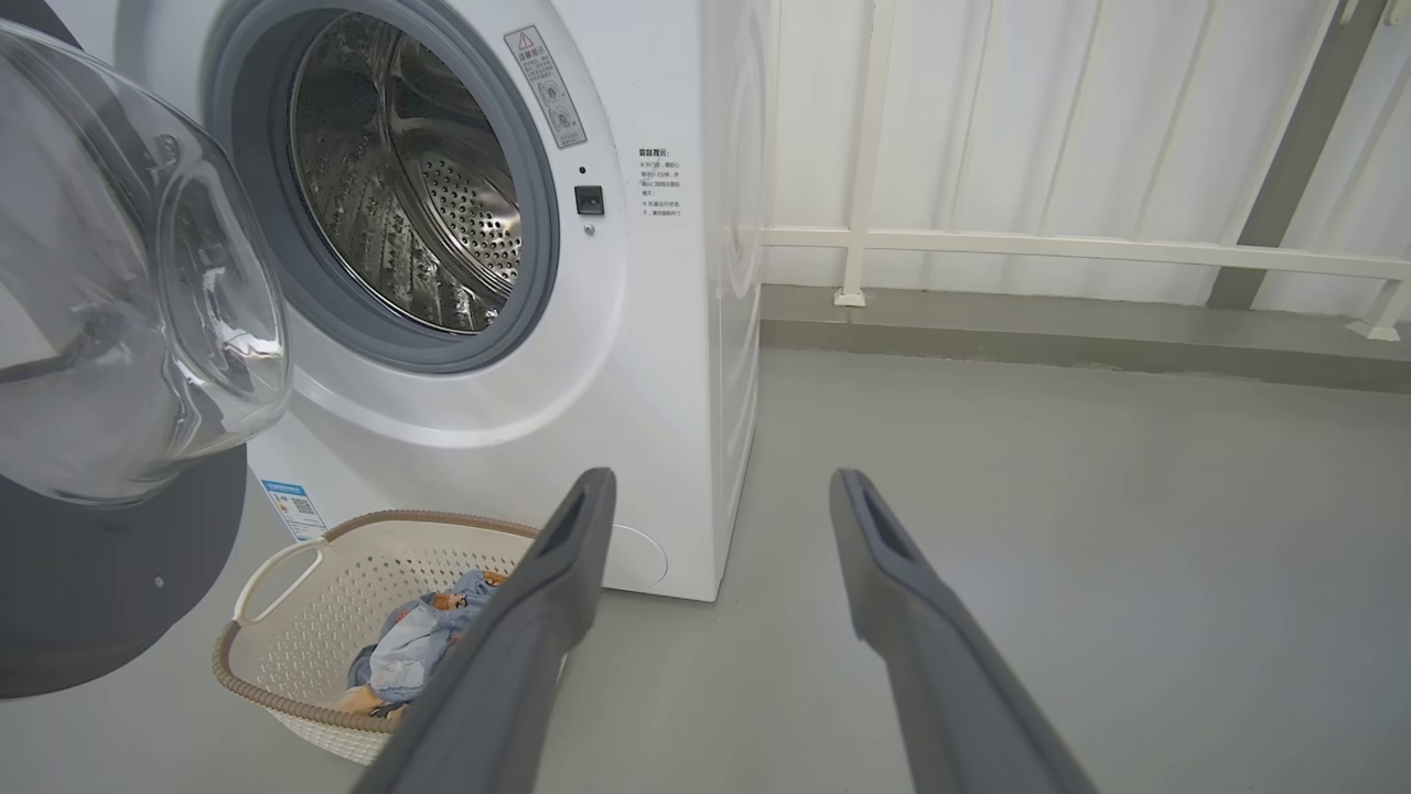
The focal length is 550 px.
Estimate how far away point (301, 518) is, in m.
0.67
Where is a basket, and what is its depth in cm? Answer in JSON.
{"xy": [320, 618], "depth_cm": 54.1}
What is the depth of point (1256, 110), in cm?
92.6
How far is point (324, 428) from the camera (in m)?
0.57
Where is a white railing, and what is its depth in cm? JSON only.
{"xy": [1047, 249], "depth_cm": 109.2}
